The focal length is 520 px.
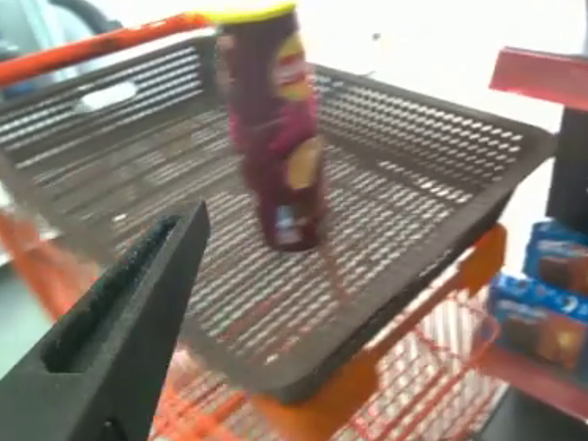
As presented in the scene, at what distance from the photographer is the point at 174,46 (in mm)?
662

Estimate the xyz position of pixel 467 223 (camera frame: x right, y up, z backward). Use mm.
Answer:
(133, -2, -384)

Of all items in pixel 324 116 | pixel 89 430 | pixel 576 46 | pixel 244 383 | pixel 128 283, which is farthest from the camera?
pixel 324 116

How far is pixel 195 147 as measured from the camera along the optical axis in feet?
2.02

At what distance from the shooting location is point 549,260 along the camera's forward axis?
651 millimetres

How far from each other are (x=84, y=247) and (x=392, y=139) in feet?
1.00

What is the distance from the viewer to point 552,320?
1.895ft

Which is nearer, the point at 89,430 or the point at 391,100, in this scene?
the point at 89,430

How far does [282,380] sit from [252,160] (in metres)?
0.16

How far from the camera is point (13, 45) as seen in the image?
133.8 cm

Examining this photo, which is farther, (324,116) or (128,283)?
(324,116)

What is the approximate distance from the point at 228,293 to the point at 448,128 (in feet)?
0.84

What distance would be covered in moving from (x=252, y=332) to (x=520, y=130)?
0.954 ft

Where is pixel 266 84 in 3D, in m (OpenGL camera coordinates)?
(-0.016, 0.089, -0.352)

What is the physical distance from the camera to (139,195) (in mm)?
570

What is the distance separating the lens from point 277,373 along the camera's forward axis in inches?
12.41

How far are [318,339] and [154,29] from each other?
0.49m

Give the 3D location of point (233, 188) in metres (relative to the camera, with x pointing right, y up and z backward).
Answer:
(-0.060, 0.032, -0.553)

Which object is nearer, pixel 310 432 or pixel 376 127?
pixel 310 432

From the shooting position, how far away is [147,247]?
0.11 meters

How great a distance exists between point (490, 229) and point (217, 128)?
0.35 metres

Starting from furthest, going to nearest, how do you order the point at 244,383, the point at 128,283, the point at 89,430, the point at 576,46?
the point at 576,46 → the point at 244,383 → the point at 128,283 → the point at 89,430

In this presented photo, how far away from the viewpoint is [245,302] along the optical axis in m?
0.43
